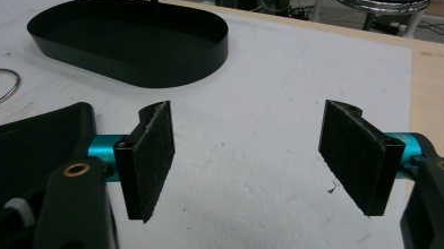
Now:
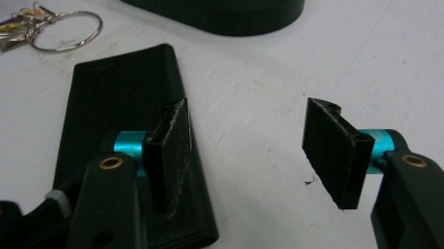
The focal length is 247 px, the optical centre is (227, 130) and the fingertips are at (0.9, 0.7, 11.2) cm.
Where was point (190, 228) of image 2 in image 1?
out of view
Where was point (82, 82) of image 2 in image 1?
out of view
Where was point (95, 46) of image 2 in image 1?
[8, 107]
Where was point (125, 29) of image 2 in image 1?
[45, 86]
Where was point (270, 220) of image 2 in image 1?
out of view
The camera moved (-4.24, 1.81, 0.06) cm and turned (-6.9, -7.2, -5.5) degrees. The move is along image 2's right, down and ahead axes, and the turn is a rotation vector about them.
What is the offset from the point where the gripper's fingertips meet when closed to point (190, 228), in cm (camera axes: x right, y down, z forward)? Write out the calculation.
In image 1: out of view, so can't triangulate
Depth ≈ 13.7 cm
Right of the camera = (x - centre x) · depth / focal length = (190 - 227) · 13.7 / 247 = -2.1 cm
Down from the camera = (y - centre y) · depth / focal length = (228 - 130) · 13.7 / 247 = 5.4 cm
Offset = (right, down, depth) - fingertips = (-2.1, 5.4, 13.7) - (0.9, 0.7, 11.2) = (-3.0, 4.7, 2.5) cm
Would the fingertips close on that exact spot? no
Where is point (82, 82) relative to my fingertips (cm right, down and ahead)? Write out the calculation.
In image 1: out of view, so can't triangulate
Depth ≈ 21.3 cm
Right of the camera ≈ -12.7 cm
Down from the camera ≈ -4.3 cm
Offset = (right, down, depth) - fingertips = (-12.7, -4.3, 21.3) - (0.9, 0.7, 11.2) = (-13.6, -5.0, 10.1) cm
Would the fingertips close on that exact spot? no
